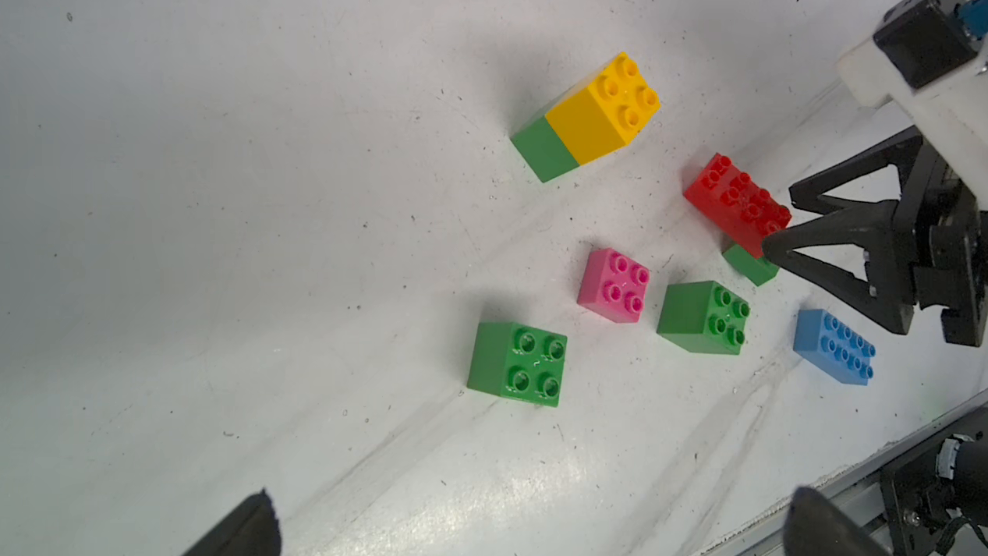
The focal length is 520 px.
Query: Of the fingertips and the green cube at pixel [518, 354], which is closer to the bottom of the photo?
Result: the fingertips
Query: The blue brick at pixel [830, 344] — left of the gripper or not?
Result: no
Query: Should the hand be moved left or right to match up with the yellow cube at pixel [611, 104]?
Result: right
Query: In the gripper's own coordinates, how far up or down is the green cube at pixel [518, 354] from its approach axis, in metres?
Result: down by 0.073m
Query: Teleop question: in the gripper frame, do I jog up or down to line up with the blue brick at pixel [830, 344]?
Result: down
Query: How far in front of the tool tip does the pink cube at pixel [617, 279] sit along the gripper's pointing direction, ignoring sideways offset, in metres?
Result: 0.188m
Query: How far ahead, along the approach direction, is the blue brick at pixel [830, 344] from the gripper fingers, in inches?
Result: 9.2in
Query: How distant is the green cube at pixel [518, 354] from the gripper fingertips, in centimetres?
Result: 14.4cm
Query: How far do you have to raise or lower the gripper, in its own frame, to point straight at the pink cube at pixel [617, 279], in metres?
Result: down by 0.077m
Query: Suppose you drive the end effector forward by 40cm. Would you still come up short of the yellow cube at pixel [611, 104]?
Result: no
